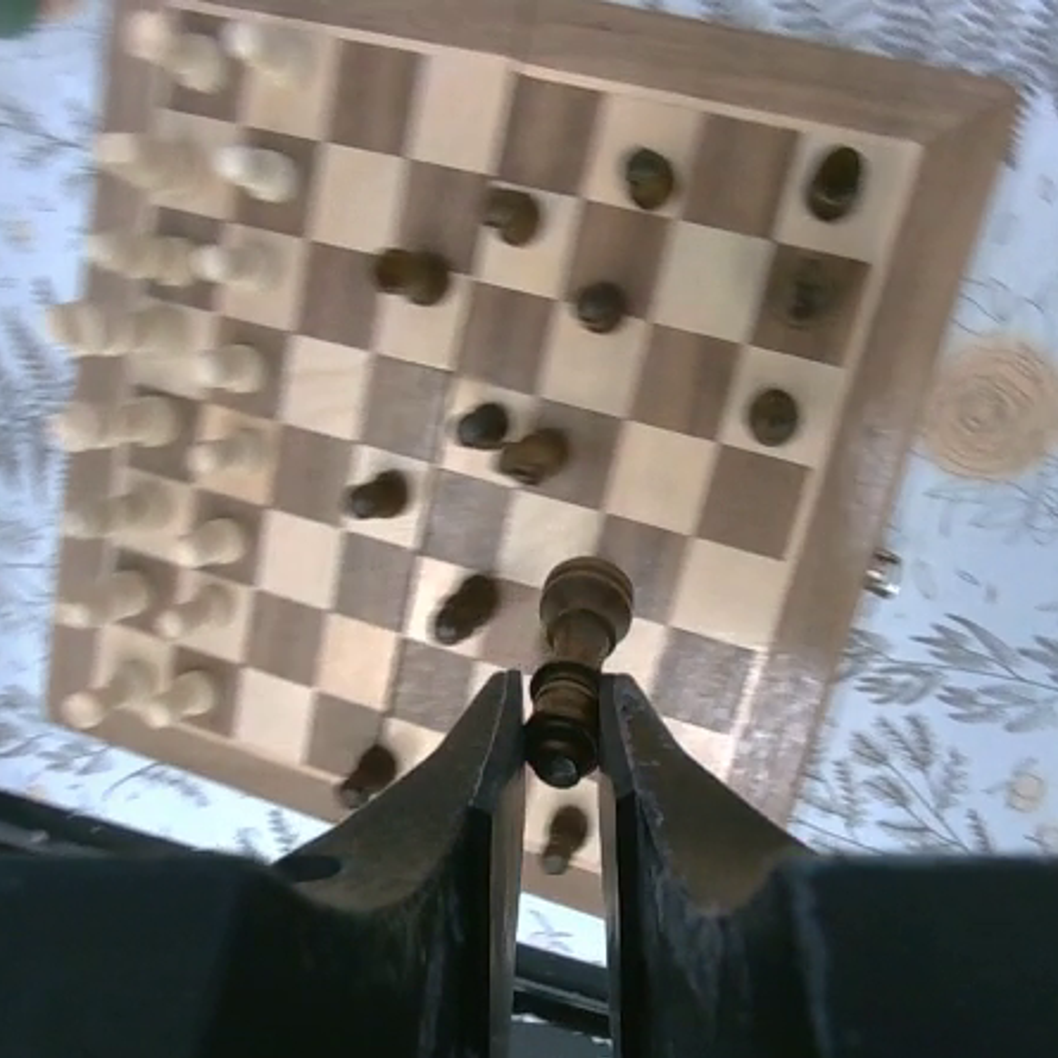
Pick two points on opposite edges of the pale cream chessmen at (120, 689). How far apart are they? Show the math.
True size ≈ 3.5 cm
Edge pixels: (70, 722), (154, 668)
Size in pixels = sqrt((154 - 70)^2 + (722 - 668)^2) = 100 px
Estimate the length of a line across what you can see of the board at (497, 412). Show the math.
True size ≈ 28.7 cm
Edge pixels: (80, 369), (905, 456)
Size in pixels = sqrt((905 - 80)^2 + (456 - 369)^2) = 830 px
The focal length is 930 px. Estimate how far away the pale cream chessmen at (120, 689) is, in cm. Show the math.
Depth = focal length * true size / size in pixels = 930 * 3.5 / 100 = 32.5 cm
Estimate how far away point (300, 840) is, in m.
0.386
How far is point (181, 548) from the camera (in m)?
0.309
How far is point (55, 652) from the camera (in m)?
0.364
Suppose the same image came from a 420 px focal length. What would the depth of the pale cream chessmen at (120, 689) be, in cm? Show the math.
Depth = focal length * true size / size in pixels = 420 * 3.5 / 100 = 14.7 cm
